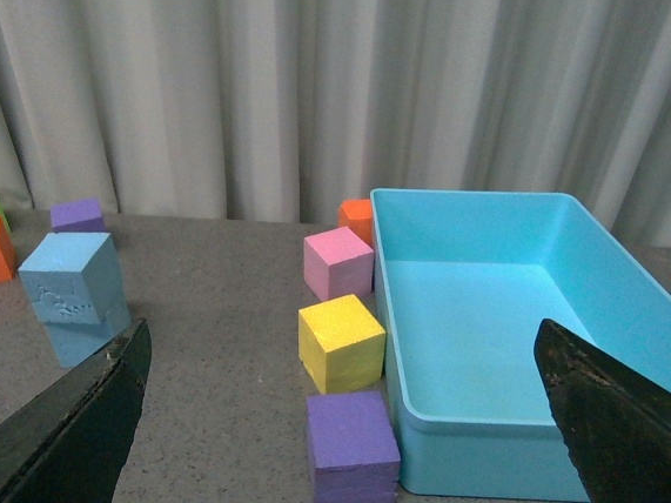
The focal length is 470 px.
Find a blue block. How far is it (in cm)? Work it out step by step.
Position in the image: (72, 279)
Opposite edges: (21, 279), (121, 279)
Apparent size = 121 - 21 = 100 px
True size ≈ 8.9 cm
Depth = focal length · true size / apparent size = 470 · 8.9 / 100 = 41.8 cm
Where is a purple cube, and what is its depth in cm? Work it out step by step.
Position in the image: (354, 453)
Opposite edges: (308, 448), (396, 446)
Apparent size = √((396 - 308)² + (448 - 446)²) = 88 px
True size ≈ 6.1 cm
Depth = focal length · true size / apparent size = 470 · 6.1 / 88 = 32.6 cm
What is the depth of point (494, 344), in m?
0.48
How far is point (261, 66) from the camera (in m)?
0.60
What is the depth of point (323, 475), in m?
0.31
